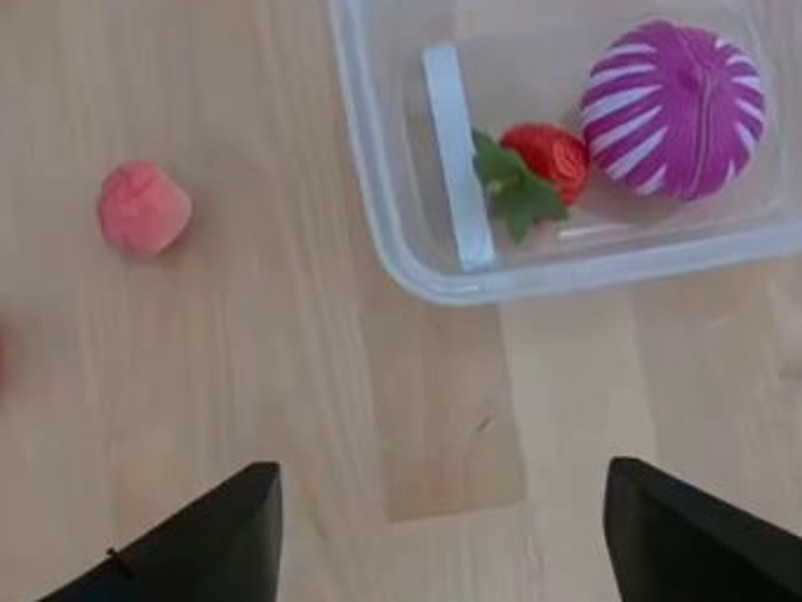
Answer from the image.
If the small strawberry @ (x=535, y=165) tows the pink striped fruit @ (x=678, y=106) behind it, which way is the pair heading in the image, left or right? left
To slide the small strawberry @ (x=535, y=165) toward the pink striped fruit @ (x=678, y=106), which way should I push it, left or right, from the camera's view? right
